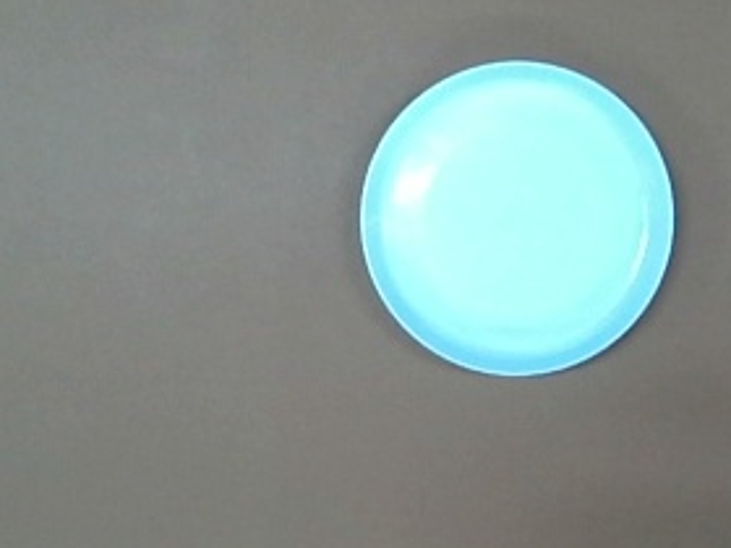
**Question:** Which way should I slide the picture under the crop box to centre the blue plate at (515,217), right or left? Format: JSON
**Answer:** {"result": "left"}

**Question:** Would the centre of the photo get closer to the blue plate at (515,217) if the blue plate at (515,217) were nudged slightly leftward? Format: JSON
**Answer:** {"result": "yes"}

